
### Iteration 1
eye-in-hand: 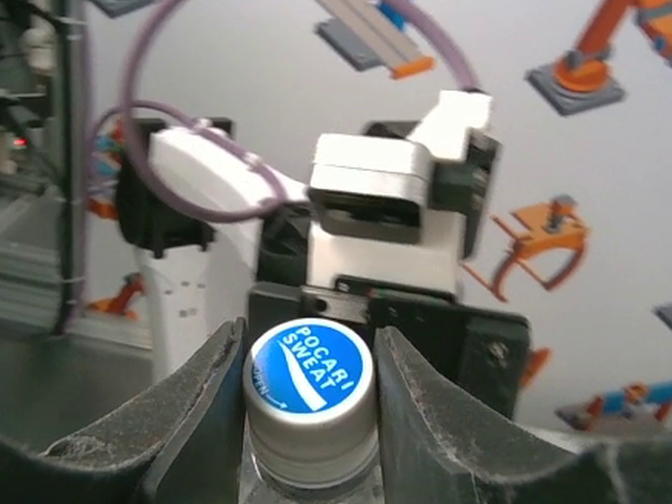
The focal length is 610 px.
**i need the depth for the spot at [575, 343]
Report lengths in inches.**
The distance between the lens and the spot at [575, 343] is 37.3 inches.

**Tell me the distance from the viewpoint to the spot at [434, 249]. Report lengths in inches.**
In this image, the depth of the spot at [434, 249] is roughly 9.1 inches.

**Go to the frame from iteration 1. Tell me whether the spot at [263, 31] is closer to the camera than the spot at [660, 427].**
Yes.


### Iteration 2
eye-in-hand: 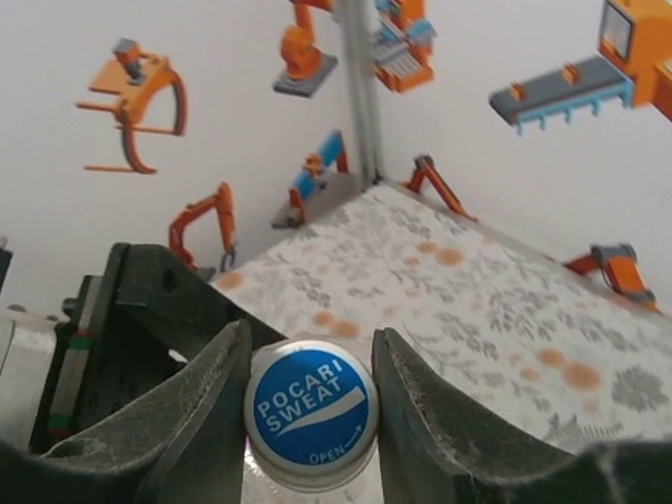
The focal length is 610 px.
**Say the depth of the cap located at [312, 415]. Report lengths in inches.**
The photo places the cap located at [312, 415] at a depth of 4.8 inches.

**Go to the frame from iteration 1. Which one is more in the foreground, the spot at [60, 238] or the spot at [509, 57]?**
Looking at the spot at [60, 238] and the spot at [509, 57], the camera sits closer to the spot at [509, 57].

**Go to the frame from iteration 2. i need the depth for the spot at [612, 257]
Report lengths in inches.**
The camera sees the spot at [612, 257] at a depth of 31.7 inches.

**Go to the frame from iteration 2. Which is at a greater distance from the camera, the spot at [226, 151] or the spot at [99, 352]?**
Between the spot at [226, 151] and the spot at [99, 352], the one lying at greater depth is the spot at [226, 151].

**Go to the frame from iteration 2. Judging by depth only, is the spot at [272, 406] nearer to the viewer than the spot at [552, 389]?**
Yes.

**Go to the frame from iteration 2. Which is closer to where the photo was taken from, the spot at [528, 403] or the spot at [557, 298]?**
Of the spot at [528, 403] and the spot at [557, 298], the one in front from the camera's view is the spot at [528, 403].

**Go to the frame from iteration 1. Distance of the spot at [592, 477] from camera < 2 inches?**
Yes.

